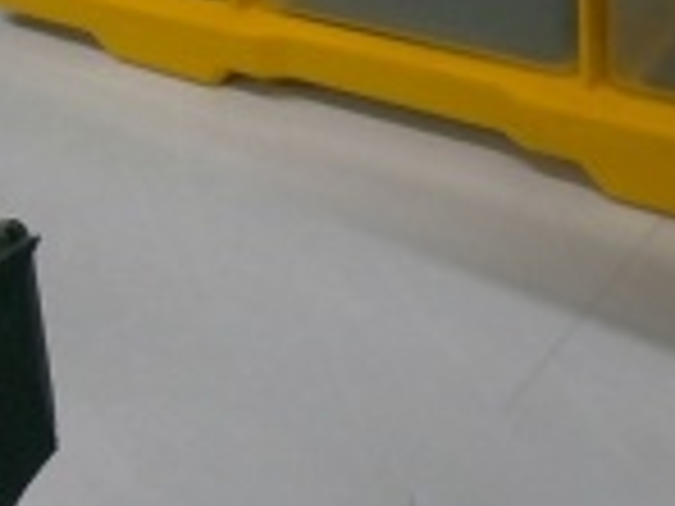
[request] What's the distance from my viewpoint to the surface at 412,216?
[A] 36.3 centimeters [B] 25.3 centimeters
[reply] B
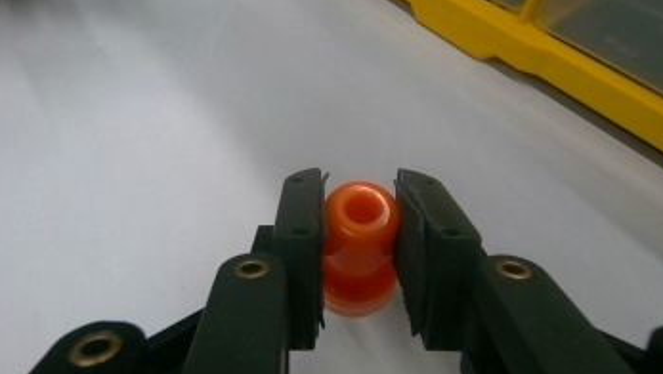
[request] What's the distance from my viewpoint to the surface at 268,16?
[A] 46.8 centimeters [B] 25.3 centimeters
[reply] B
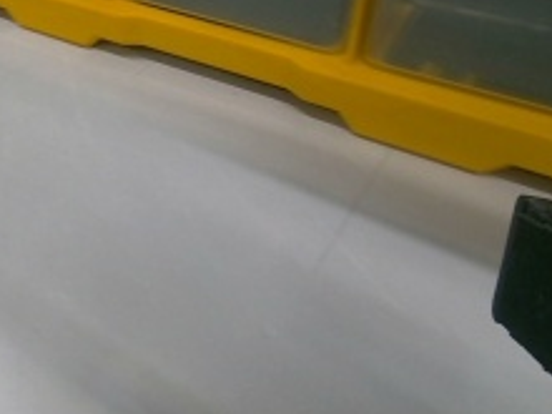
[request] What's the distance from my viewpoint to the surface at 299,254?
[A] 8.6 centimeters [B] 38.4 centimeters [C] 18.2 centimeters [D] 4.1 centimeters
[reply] C
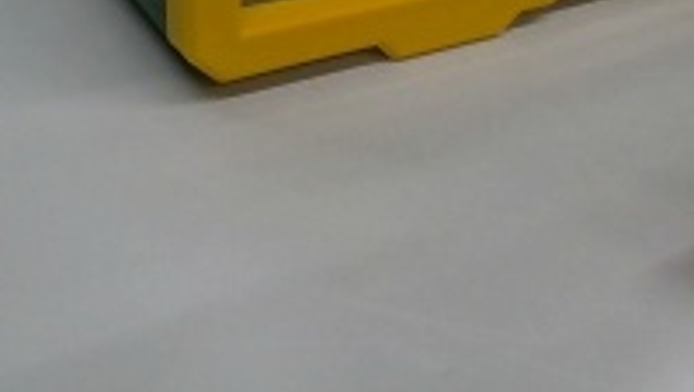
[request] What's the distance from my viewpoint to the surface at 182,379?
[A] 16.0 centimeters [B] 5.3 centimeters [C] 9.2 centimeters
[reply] A
